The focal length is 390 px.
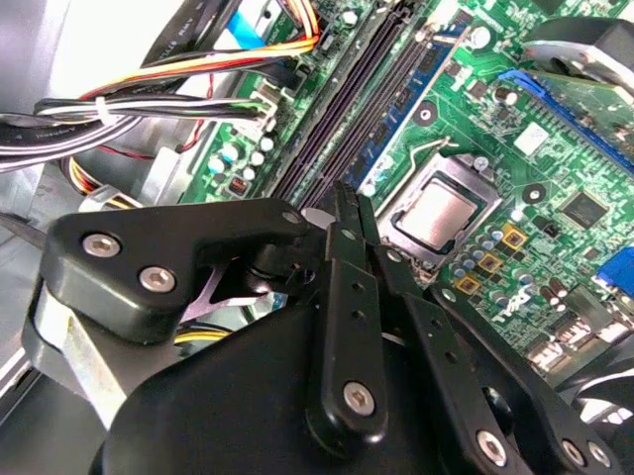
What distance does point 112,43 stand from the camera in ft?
0.624

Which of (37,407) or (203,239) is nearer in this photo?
(203,239)

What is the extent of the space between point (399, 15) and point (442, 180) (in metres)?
0.079

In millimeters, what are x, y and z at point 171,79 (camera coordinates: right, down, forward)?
(-50, -54, 137)

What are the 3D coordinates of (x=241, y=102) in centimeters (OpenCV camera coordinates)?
(-3.0, -5.3, 15.6)

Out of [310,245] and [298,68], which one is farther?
[298,68]

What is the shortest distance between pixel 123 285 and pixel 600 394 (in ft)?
0.728

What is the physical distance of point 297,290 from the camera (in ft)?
0.369

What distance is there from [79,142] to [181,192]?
0.074m

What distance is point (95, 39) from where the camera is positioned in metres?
0.190

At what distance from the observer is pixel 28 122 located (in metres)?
0.133

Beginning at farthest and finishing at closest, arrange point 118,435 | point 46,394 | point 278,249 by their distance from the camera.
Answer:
point 46,394 > point 278,249 > point 118,435

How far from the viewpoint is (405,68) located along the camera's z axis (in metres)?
0.176

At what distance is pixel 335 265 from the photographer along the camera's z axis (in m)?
0.099

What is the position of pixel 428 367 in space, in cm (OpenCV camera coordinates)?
(2.4, 2.8, 8.2)

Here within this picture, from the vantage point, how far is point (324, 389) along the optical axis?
0.212 ft

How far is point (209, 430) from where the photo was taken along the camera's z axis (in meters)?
0.057

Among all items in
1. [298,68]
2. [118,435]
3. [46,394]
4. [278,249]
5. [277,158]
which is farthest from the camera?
[46,394]

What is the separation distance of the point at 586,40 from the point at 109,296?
0.145 metres

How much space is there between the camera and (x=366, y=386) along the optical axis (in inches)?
2.70

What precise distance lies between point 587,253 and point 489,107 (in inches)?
4.26

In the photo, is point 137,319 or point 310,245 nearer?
point 137,319

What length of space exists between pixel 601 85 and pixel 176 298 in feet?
0.446
